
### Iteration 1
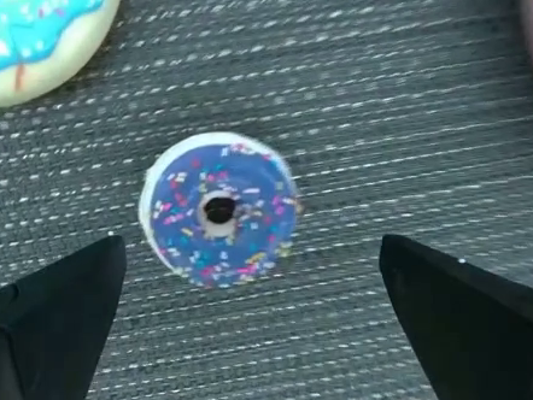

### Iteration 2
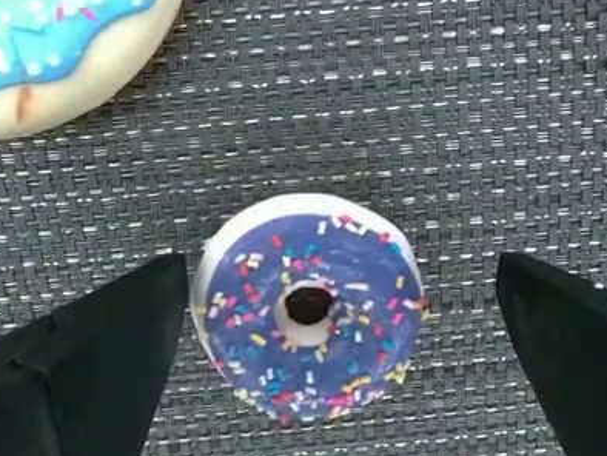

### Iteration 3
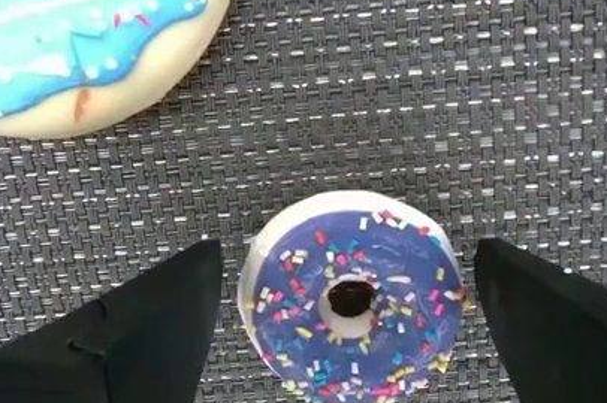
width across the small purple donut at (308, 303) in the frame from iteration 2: 4.7 centimetres
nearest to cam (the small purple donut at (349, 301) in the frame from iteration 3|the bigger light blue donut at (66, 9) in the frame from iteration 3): the bigger light blue donut
